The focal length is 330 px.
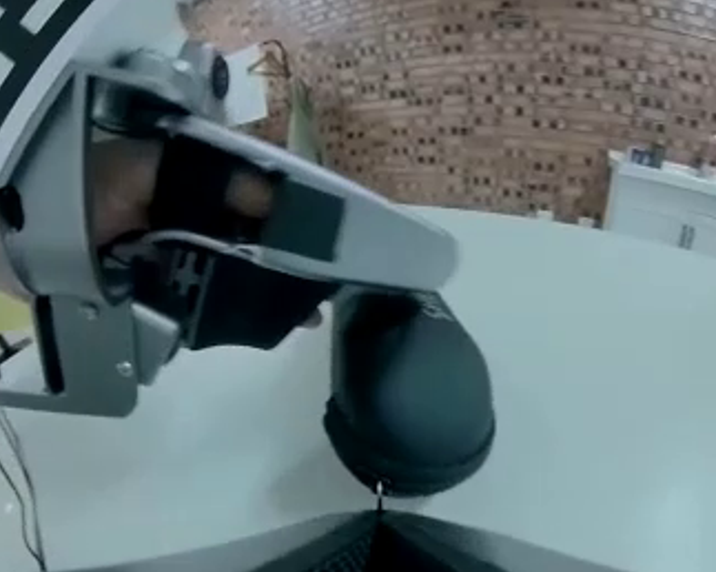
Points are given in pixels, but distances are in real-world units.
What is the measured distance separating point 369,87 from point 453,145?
0.67 metres

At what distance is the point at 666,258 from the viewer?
334 millimetres

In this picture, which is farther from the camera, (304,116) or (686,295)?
(304,116)

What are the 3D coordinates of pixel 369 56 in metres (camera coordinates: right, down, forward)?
(0.056, -1.466, 2.000)

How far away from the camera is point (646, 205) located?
1.16 meters

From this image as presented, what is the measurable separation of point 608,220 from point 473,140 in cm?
88.1

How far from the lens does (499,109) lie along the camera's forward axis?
1.74 m

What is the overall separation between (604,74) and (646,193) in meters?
0.72

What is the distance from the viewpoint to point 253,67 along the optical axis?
185.6 centimetres

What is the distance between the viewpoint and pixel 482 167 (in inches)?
76.09

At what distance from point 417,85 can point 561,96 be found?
82.2 cm

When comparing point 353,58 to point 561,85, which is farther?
point 353,58

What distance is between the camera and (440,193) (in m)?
2.15

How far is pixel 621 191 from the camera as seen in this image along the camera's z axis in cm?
120.9

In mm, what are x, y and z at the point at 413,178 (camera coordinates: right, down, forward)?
(358, -716, 2203)

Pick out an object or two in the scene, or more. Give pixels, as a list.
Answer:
- dark oval glasses case (411, 384)

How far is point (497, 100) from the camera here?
172.7 cm

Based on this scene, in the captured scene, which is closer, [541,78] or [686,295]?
[686,295]
